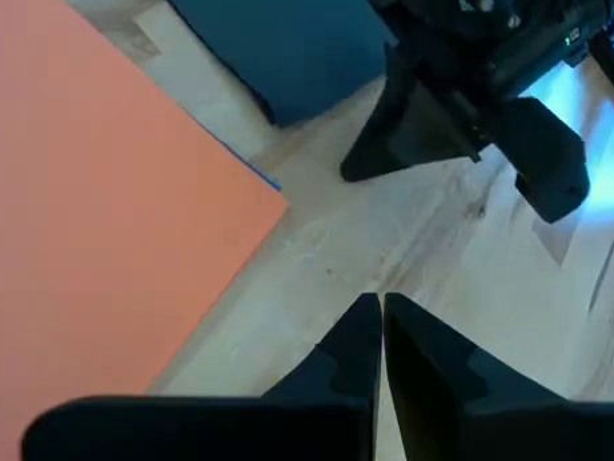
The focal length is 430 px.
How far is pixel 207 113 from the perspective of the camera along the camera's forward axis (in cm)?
24.6

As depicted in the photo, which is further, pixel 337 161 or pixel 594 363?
pixel 594 363

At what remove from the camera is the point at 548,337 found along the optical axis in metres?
0.326

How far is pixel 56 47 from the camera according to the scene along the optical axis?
21.7 centimetres

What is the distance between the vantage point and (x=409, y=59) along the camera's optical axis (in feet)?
0.795

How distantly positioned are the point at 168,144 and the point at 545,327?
30.3 cm

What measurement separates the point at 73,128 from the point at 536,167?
21.4cm

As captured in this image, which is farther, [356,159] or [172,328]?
[356,159]

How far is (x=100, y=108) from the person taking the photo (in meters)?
0.217

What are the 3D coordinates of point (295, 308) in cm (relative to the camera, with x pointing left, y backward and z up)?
(0.6, -23.2, -4.2)

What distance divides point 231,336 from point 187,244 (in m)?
0.050

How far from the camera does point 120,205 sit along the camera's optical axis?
20.6 cm

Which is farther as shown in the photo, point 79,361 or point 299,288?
point 299,288

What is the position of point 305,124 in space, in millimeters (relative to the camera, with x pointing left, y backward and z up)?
(0, -279, 68)

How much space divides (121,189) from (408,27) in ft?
0.583

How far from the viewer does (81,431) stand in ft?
0.120

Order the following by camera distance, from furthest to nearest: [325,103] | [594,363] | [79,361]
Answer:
[594,363] > [325,103] > [79,361]

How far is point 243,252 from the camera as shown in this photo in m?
0.228

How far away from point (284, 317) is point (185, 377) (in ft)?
0.187

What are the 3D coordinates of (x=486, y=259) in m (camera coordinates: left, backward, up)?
(-0.137, -0.321, -0.022)

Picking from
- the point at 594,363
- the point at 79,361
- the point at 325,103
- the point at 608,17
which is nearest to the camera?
the point at 79,361

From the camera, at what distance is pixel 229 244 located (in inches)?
8.90

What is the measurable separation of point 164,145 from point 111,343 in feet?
0.330
